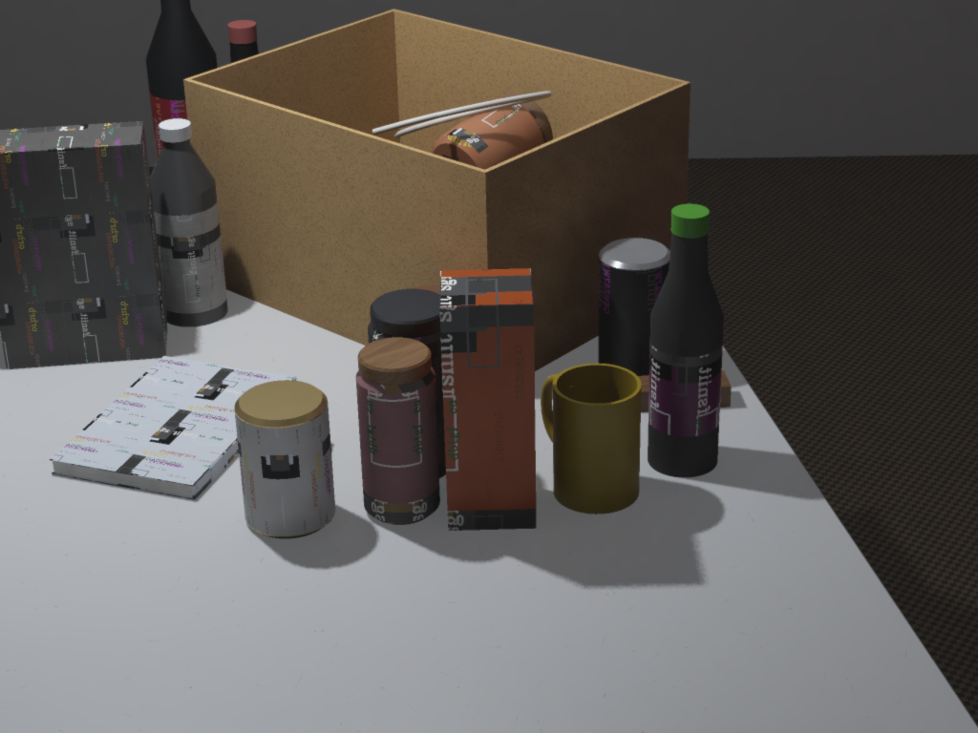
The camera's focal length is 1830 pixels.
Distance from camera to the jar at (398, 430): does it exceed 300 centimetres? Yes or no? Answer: No
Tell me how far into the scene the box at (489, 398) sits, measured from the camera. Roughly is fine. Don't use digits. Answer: One hundred forty-two centimetres
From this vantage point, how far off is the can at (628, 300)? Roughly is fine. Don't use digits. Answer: One hundred sixty-five centimetres
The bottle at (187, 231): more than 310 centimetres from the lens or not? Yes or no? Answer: No
